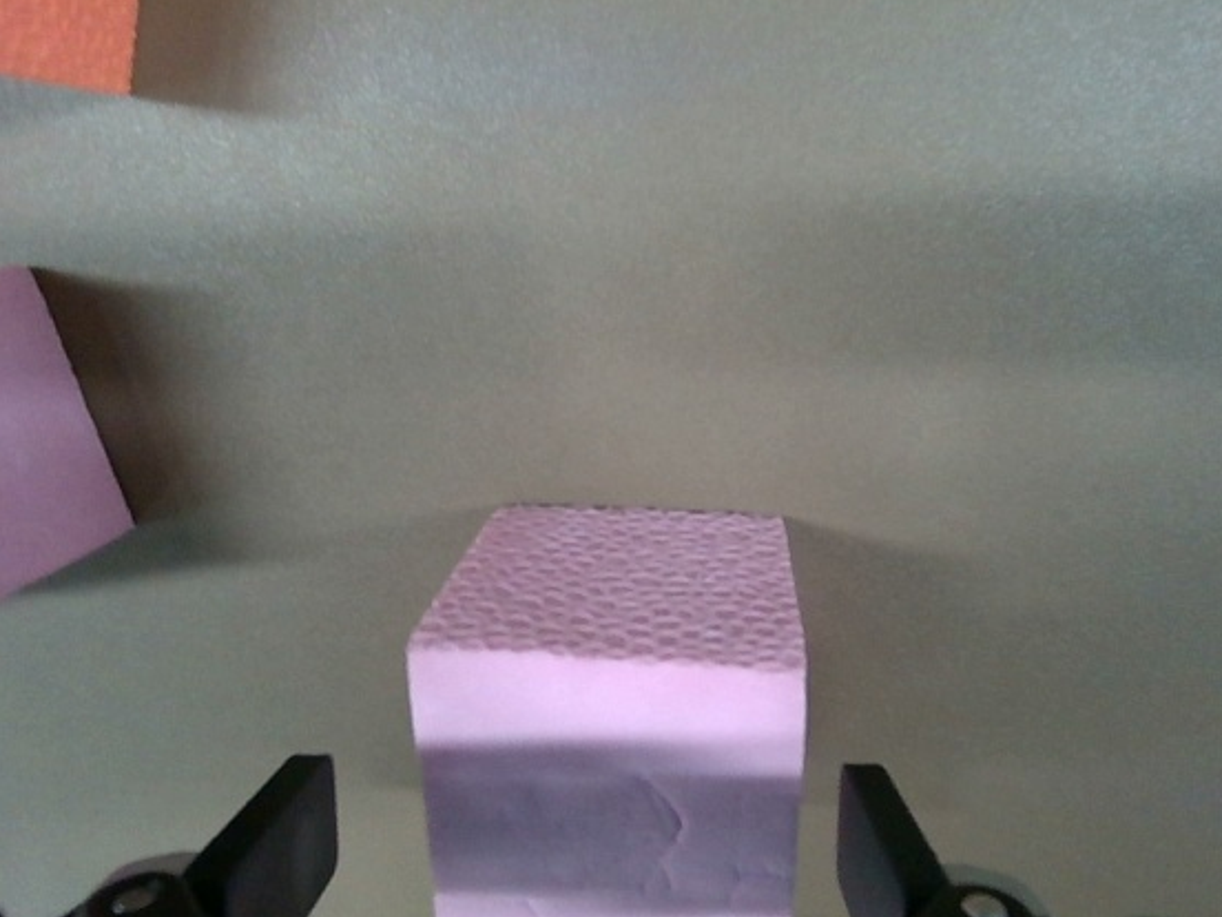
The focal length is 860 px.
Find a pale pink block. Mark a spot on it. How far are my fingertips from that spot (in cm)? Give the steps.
Where the fingertips would meet: at (588, 808), depth: about 16.4 cm
Pale pink block: at (23, 490), depth: about 16.6 cm
Forward = object depth - fingertip depth = 16.6 - 16.4 = 0.2 cm
Right of the fingertips: about -11.1 cm
Down from the fingertips: about -6.1 cm
Straight-line distance = sqrt(forward^2 + right^2 + down^2) = sqrt(0.2^2 + (-11.1)^2 + (-6.1)^2) = 12.7 cm
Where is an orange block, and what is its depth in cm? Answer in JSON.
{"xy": [27, 9], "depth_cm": 13.6}
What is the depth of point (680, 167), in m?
0.158
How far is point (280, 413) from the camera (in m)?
0.181
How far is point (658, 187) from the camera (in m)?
0.159
